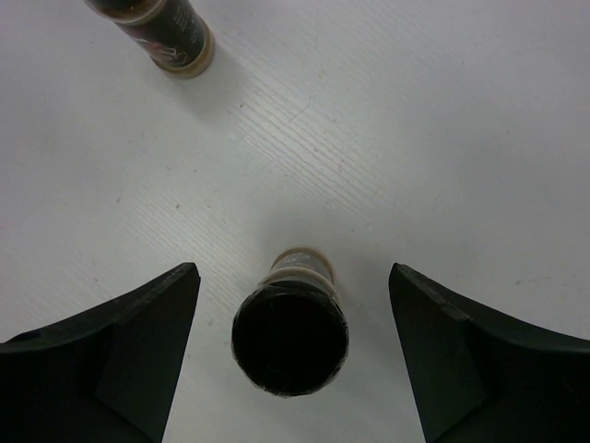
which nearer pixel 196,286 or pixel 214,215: Pixel 196,286
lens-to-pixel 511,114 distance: 21.3 centimetres
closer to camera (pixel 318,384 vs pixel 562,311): Pixel 318,384
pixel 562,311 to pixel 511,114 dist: 12.2 centimetres
